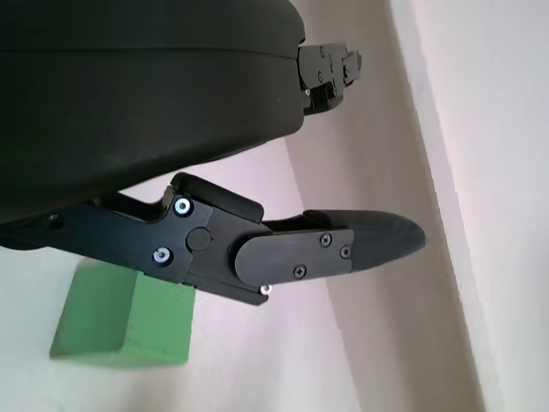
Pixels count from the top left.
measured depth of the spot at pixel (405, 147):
576 mm
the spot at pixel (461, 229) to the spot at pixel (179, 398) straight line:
469 mm
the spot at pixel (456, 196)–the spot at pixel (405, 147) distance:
120 mm
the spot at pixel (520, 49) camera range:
491 mm
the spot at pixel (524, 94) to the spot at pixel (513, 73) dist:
36 mm
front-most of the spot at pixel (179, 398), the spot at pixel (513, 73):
the spot at pixel (179, 398)
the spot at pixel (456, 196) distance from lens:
513 mm
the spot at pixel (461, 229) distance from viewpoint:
515 mm
